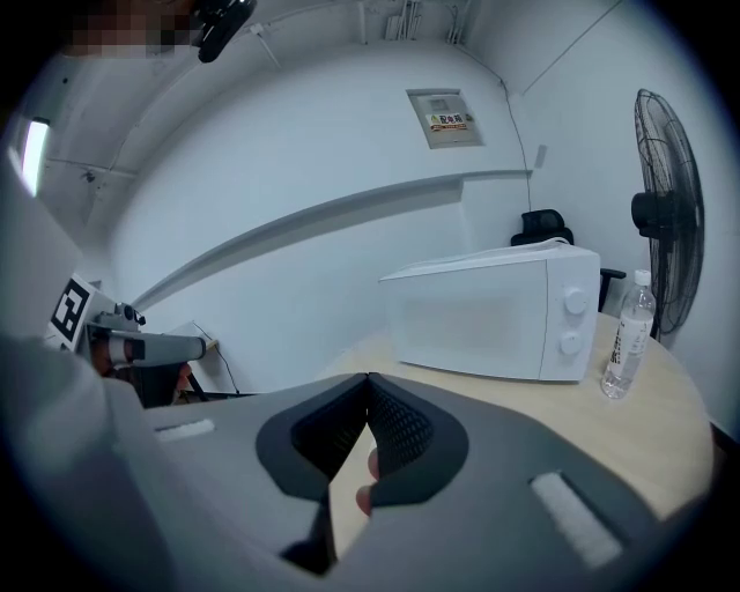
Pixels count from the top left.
(1) Depth estimate for the spot at (342, 313), please. Round it. Tell me briefly.
Solution: Approximately 129 centimeters.
(2) Give me the range from the camera to the spot at (261, 252). Round it. Tell me briefly.
Solution: Roughly 123 centimeters from the viewpoint.
(3) Is distance camera to the spot at (260, 382) smaller than 340 centimeters?
Solution: Yes
